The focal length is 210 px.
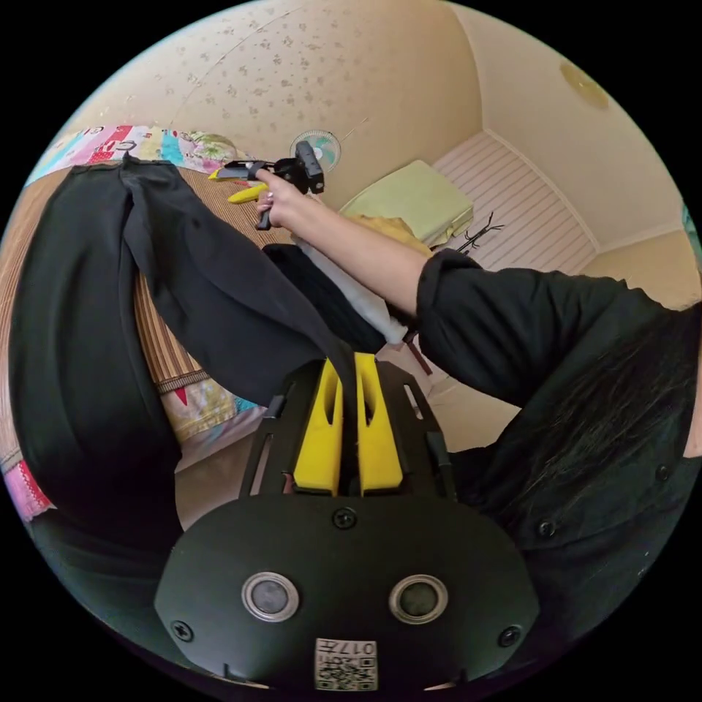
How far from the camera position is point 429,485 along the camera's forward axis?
5.9 centimetres

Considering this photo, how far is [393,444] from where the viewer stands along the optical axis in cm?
7.3

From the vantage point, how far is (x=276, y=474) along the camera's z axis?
2.38 inches

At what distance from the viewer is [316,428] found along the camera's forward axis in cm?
7.8

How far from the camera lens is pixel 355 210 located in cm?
168.2

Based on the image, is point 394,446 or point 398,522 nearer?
point 398,522

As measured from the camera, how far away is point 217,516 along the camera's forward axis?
4.1 cm

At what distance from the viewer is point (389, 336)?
17.17 inches

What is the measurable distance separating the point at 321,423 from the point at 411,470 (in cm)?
3.8

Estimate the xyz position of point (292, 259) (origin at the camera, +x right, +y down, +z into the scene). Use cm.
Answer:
(-13.2, -20.9, 39.7)

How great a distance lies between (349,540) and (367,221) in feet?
1.785

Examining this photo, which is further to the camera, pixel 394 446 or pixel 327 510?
pixel 394 446

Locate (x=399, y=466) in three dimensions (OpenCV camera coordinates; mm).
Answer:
(15, 38, 66)

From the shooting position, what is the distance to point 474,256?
1757 mm

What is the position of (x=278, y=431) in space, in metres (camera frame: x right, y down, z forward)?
(-0.030, 0.028, 0.075)

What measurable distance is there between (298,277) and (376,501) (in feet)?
1.413

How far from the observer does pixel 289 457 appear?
6.6 cm

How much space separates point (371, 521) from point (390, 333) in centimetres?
40.5

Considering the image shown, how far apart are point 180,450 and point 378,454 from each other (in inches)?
10.48
